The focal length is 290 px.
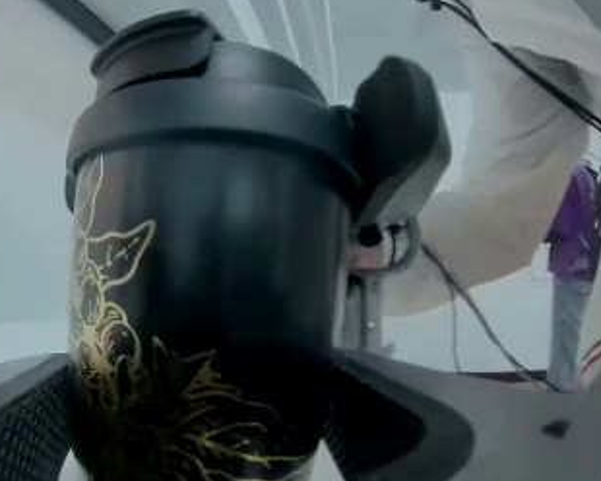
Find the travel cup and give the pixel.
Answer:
(181, 272)

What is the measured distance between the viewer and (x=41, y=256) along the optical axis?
65.0cm

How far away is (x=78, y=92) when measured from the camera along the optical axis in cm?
74.0

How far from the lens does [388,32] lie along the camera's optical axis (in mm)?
1203

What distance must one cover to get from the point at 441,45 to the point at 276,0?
2.751 ft

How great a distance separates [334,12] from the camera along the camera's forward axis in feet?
3.498

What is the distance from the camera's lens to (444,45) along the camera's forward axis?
130.7 centimetres

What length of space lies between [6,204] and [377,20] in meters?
1.555

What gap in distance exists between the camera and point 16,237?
55.6 cm

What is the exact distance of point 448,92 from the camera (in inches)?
63.71

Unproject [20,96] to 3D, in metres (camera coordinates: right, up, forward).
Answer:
(-0.765, 0.415, 0.512)

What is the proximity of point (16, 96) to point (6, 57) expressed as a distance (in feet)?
0.402

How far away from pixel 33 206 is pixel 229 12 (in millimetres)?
1113

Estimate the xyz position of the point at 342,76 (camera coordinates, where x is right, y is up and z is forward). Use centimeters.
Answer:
(28.0, 90.8, 157.6)

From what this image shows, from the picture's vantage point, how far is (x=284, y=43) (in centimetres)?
133.1
